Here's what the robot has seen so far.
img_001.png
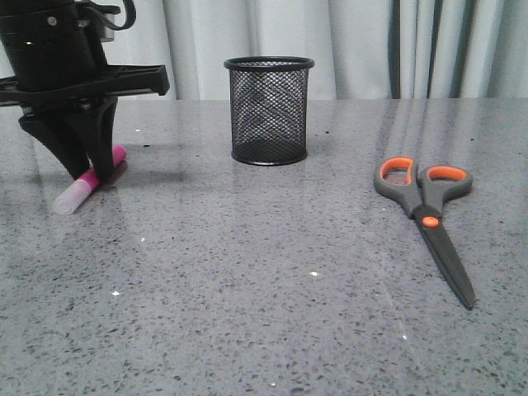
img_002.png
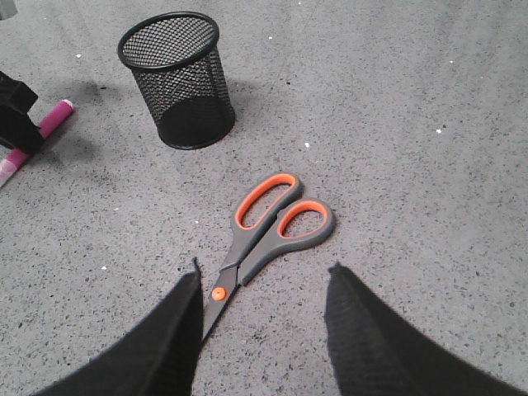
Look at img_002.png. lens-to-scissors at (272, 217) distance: 32.5 cm
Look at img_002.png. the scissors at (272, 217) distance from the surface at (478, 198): 16.3 cm
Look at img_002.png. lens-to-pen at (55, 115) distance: 44.7 cm
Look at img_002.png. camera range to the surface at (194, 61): 33.7 cm
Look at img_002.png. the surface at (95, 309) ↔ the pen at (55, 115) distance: 24.8 cm
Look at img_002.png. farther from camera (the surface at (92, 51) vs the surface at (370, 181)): the surface at (92, 51)
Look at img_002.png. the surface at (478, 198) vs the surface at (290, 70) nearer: the surface at (478, 198)
